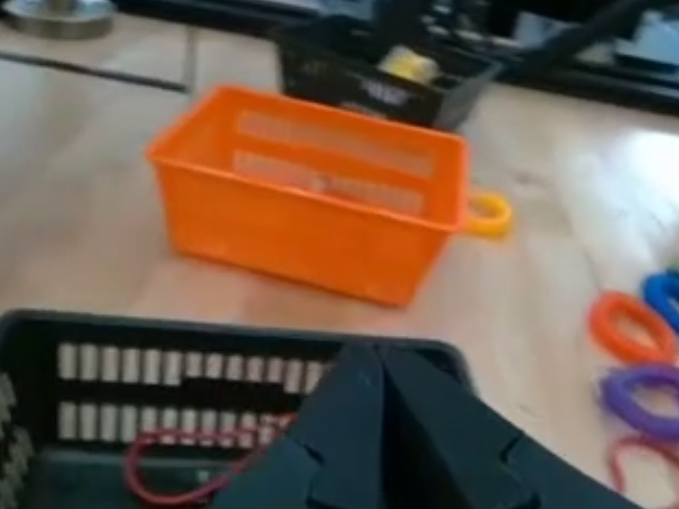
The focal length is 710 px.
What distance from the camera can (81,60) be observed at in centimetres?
58.2

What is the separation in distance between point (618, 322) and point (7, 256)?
32.0cm

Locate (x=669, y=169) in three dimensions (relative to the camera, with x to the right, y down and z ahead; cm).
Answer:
(27.2, -7.1, 59.5)

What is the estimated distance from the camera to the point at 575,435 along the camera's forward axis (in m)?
0.310

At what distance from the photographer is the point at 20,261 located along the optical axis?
341mm

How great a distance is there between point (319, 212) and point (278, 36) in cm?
26.8

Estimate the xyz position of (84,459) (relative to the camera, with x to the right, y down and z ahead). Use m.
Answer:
(-0.092, 0.073, 0.249)

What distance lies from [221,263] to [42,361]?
14.4 centimetres

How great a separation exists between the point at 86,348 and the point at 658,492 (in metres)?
0.230

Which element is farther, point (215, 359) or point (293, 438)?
point (215, 359)

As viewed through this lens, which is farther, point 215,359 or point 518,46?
point 518,46

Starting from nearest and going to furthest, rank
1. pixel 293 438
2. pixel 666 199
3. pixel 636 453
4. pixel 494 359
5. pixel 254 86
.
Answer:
pixel 293 438, pixel 636 453, pixel 494 359, pixel 666 199, pixel 254 86

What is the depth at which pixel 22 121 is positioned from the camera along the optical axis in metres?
0.469

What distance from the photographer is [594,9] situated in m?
0.895

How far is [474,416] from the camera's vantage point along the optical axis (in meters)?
0.081

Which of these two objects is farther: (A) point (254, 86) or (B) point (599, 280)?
(A) point (254, 86)

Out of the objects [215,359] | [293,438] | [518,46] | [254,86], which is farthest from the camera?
[518,46]

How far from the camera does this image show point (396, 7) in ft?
2.217

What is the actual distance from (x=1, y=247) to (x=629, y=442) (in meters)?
0.310

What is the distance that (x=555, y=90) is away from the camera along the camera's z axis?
28.31 inches

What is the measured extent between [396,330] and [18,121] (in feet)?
0.989

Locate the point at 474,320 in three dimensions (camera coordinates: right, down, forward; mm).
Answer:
(69, 34, 368)

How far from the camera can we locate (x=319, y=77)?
0.540 metres
